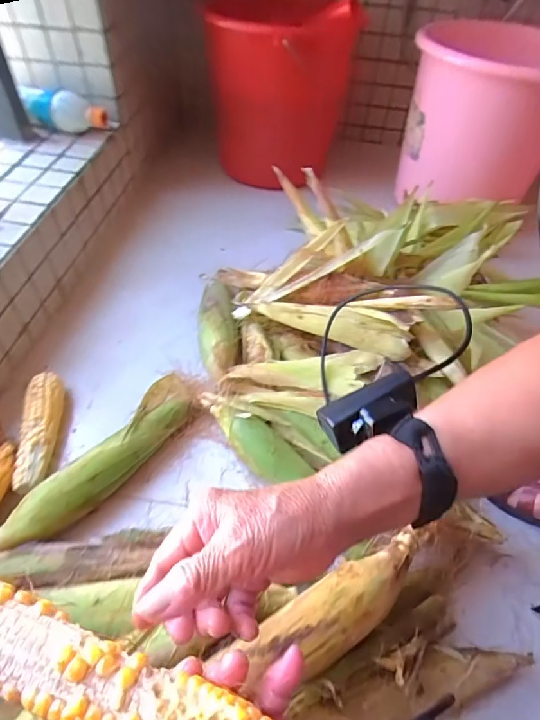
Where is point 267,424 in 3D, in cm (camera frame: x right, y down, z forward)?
(-0.3, 7.7, 51.2)

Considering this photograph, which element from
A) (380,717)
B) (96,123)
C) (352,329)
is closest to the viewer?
(380,717)

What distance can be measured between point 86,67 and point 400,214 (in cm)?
61.2

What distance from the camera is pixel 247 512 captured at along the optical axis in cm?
23.9

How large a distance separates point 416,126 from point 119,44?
73.4cm

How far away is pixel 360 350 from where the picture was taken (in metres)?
0.56

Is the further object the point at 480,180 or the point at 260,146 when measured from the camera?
the point at 260,146

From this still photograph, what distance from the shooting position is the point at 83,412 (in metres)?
0.56

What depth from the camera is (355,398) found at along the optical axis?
1.047ft

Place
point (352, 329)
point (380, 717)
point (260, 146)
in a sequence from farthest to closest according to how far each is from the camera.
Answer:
point (260, 146), point (352, 329), point (380, 717)

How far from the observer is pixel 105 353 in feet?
2.03

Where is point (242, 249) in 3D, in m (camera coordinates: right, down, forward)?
(-0.068, -0.275, 1.073)

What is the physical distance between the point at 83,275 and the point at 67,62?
386 millimetres

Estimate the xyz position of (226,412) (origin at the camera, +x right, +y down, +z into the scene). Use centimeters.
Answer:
(-5.3, 6.3, 52.3)

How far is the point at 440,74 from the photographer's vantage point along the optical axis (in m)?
0.73

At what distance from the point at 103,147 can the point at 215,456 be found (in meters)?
0.61

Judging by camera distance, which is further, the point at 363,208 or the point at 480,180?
the point at 480,180

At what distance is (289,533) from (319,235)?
0.47 m

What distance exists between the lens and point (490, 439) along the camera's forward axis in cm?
26.1

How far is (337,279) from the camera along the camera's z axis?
1.959 ft

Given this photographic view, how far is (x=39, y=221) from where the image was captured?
61.3 centimetres

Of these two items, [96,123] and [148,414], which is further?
[96,123]

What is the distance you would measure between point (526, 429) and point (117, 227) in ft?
2.58
